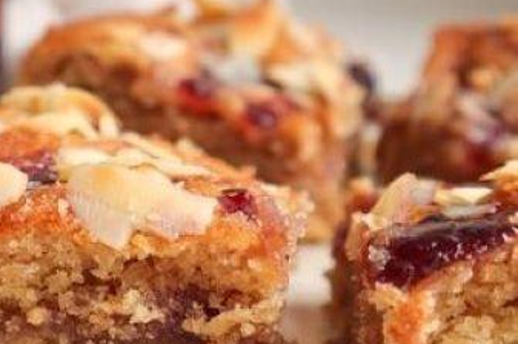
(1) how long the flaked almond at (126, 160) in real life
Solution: 1.8 cm
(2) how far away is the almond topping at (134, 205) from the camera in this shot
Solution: 26.4 cm
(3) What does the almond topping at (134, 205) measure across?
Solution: 0.9 cm
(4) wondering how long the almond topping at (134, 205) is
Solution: 1.6 cm
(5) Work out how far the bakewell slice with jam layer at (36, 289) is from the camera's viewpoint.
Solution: 26.8 cm
